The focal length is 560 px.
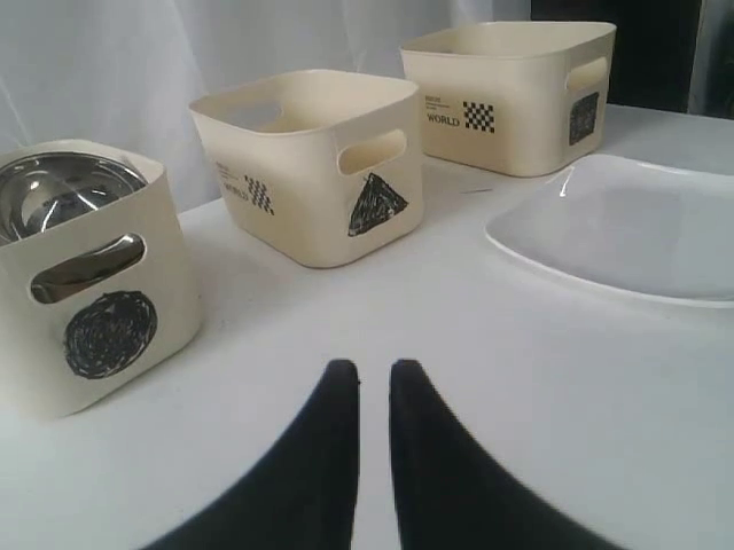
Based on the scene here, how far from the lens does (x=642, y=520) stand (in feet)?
0.910

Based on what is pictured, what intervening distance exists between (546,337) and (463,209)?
0.815 feet

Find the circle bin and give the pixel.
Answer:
(161,276)

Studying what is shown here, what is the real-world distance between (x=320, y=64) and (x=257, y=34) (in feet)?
0.353

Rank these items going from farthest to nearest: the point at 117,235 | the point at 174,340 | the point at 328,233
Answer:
the point at 328,233 → the point at 174,340 → the point at 117,235

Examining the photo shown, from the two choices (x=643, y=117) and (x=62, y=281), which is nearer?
(x=62, y=281)

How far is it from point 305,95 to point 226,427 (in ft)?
1.456

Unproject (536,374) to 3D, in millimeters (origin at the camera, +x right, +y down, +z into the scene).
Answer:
(113, 83, 377)

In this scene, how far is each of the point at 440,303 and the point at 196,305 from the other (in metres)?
0.206

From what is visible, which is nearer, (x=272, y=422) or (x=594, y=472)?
(x=594, y=472)

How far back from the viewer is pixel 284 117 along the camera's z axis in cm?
70.5

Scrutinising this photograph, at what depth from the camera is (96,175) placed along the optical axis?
45.9cm

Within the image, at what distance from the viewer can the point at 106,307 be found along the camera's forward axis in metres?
0.403

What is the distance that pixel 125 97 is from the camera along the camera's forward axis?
70.7cm

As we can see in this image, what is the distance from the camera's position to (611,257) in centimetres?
48.7

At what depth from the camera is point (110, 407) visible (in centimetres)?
41.9

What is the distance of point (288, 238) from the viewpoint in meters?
0.555

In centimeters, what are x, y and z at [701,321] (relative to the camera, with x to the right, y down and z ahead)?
(23.4, 5.0, 39.8)
